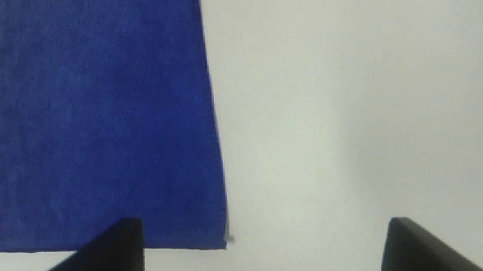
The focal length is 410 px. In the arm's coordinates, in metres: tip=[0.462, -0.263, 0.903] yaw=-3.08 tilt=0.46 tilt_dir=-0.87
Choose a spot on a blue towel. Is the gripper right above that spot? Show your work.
Blue towel: at (109, 135)
Spot straight below the gripper: (325, 188)
Error right in the image ≈ -0.172 m
Error up in the image ≈ 0.035 m
Image right, in the arm's axes = (cos(yaw), sin(yaw)) = (cos(-3.08), sin(-3.08)) = (-0.998, -0.062)
Image up, in the arm's axes = (-sin(yaw), cos(yaw)) = (0.062, -0.998)
Move = error right * image right + error up * image up = -0.172 * (-0.998, -0.062) + 0.035 * (0.062, -0.998) = (0.174, -0.024) m
Target = tip + move = (0.462, -0.263) + (0.174, -0.024) = (0.636, -0.287) m
Length of the move = sqrt(0.174^2 + (-0.024)^2) = 0.176 m
Lined up (within 0.02 m)? 0.176 >= 0.02, so no
